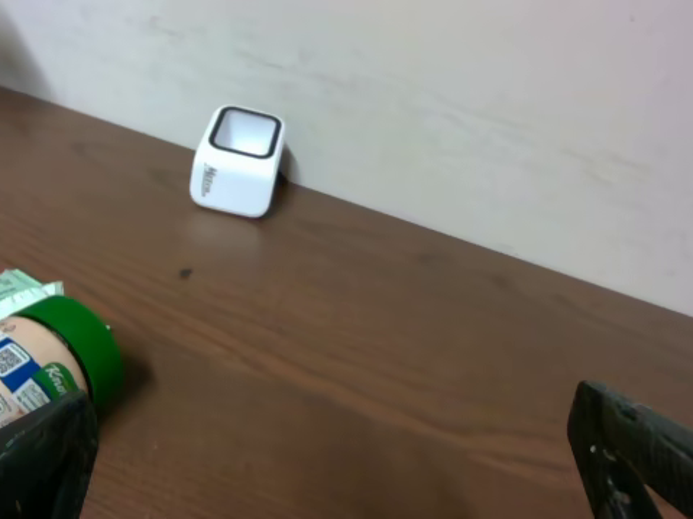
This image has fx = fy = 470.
Rotate the picture 90 degrees anticlockwise: which edge, top or bottom, is the jar now closer to?
a. bottom
b. top
a

Does the jar come after or before the image centre in a left-to-right scan?
a. after
b. before
b

